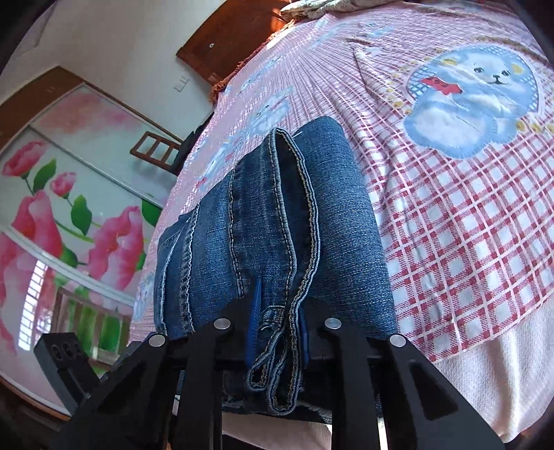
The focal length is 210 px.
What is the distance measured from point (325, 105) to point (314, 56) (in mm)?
294

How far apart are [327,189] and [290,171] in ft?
0.09

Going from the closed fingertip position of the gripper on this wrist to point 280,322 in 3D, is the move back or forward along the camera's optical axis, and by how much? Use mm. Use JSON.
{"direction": "back", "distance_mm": 35}

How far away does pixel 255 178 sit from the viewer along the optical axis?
13.4 cm

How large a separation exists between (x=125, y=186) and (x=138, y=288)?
129.1 cm

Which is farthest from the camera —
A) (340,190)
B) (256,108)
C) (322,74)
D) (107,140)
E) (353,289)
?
(107,140)

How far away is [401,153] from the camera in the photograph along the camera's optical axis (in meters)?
0.12

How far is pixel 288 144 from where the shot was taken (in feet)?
0.43

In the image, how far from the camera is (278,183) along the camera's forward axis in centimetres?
12.0

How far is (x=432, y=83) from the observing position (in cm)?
11.0

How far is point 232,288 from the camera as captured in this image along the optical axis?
0.12 metres

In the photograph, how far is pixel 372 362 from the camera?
0.201 ft

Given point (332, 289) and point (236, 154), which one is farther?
point (236, 154)

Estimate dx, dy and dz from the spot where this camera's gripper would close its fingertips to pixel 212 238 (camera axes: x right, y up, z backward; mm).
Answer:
(-45, 32, -12)

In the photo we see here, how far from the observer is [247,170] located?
142 millimetres

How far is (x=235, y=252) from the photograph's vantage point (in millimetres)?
125

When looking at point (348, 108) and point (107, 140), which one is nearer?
point (348, 108)

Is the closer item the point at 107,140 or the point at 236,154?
the point at 236,154

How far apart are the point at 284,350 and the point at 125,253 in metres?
1.54

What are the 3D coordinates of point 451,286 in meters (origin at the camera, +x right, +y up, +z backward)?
(0.077, -0.024, -0.069)

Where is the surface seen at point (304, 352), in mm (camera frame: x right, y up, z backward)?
(9, -41, -64)

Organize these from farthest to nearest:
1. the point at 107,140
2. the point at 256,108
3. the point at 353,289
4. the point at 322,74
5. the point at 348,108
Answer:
the point at 107,140 → the point at 256,108 → the point at 322,74 → the point at 348,108 → the point at 353,289

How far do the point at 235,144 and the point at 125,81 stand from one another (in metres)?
2.20

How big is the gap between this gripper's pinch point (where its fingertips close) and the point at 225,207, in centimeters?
6.6

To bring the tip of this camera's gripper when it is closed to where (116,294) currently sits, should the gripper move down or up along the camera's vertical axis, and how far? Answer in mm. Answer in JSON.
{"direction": "down", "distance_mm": 360}

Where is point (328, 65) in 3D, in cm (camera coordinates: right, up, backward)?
(8.8, 28.8, -28.0)
